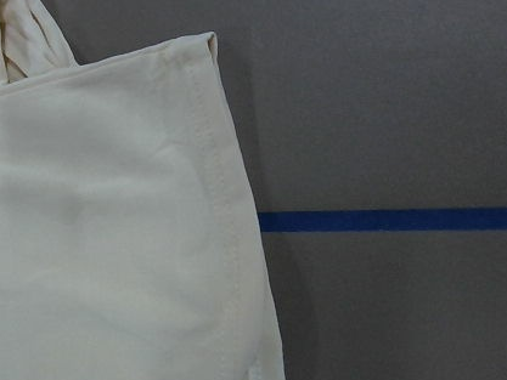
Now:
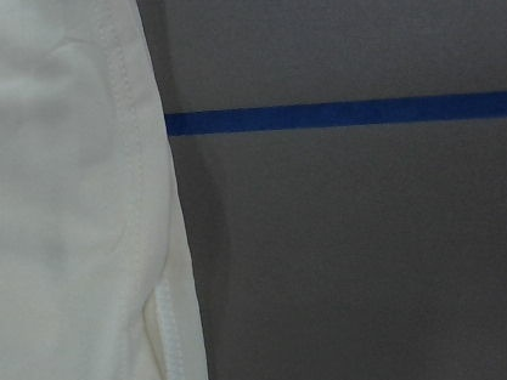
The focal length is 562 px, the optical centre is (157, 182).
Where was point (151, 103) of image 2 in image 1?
[245, 202]
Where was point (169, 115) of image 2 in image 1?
[260, 213]
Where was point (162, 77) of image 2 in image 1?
[254, 179]
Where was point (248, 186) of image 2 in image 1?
[334, 280]
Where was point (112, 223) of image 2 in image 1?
[209, 311]
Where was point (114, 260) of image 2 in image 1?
[211, 343]
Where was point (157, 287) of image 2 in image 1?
[250, 369]
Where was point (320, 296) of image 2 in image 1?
out of view
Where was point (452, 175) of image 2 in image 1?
out of view
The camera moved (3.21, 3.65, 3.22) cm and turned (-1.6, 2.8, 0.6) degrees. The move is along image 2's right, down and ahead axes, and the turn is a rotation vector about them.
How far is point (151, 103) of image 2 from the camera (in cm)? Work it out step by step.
In image 1: (245, 202)
Lens distortion: small
Corrected for the turn = (245, 202) rotated by (1.6, -2.8, -0.6) degrees = (217, 185)
Disparity in y = 185 − 103 = 82 px
Pixels from centre = 185 − 182 = 3 px
Depth = (focal length × move down − pixels from centre × move ahead) ÷ disparity = (562 × 3.65 − 3 × 3.22) ÷ 82 = (2051.3 − 9.66) ÷ 82 = 2041.64 ÷ 82 = 24.9 cm
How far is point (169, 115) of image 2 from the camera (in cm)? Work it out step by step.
In image 1: (260, 213)
Lens distortion: small
Corrected for the turn = (260, 213) rotated by (1.6, -2.8, -0.6) degrees = (232, 196)
Disparity in y = 196 − 115 = 81 px
Pixels from centre = 196 − 182 = 14 px
Depth = (focal length × move down − pixels from centre × move ahead) ÷ disparity = (562 × 3.65 − 14 × 3.22) ÷ 81 = (2051.3 − 45.08) ÷ 81 = 2006.22 ÷ 81 = 24.8 cm
